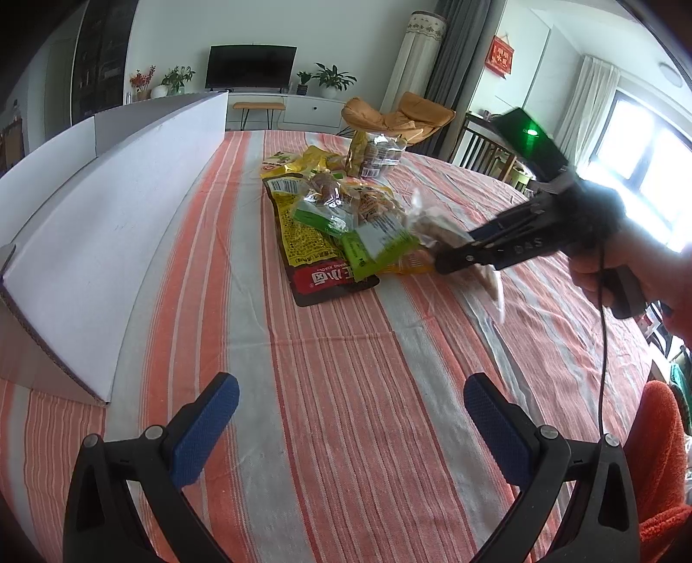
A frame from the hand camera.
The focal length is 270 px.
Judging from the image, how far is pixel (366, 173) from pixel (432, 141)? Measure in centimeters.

251.1

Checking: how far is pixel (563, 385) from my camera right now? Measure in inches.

7.3

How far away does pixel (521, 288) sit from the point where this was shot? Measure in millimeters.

277

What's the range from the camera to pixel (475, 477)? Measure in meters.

0.121

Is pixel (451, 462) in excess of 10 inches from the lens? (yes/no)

no

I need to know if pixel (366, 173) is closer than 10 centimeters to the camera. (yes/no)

no

